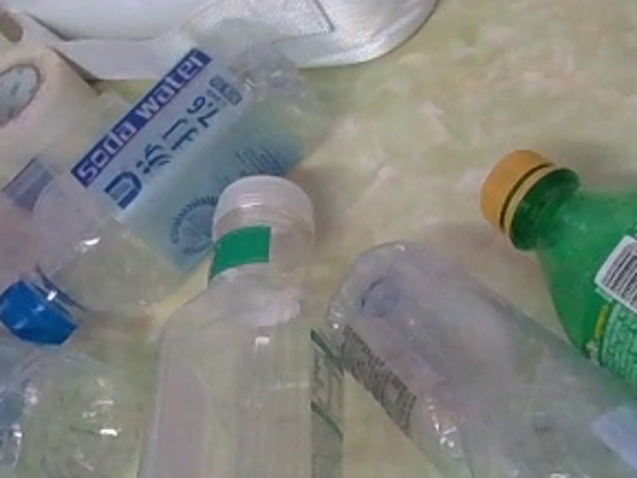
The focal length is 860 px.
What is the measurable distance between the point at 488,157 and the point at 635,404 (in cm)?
14.7

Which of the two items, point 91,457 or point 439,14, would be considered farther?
point 439,14

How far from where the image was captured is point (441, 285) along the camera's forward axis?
0.274 meters

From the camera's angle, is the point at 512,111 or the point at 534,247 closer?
the point at 534,247

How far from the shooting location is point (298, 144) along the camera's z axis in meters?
0.386

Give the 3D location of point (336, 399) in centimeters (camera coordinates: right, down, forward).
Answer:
(0.7, 5.6, 30.0)

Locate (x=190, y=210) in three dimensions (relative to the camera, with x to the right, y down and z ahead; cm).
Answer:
(-5.2, -1.2, 36.5)

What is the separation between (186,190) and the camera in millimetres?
360

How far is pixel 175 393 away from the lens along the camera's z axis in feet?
0.949

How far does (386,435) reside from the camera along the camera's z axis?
0.309 meters

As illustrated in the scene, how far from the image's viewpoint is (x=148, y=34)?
422 millimetres

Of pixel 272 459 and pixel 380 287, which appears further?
pixel 380 287

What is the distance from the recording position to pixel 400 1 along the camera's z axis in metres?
0.394

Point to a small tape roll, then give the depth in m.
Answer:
[14,98], 0.464 m

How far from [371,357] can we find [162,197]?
0.126m

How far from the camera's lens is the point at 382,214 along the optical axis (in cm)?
36.3

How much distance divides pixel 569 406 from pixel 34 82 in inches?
13.33

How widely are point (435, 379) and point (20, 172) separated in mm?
281

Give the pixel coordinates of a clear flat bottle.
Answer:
(245, 406)
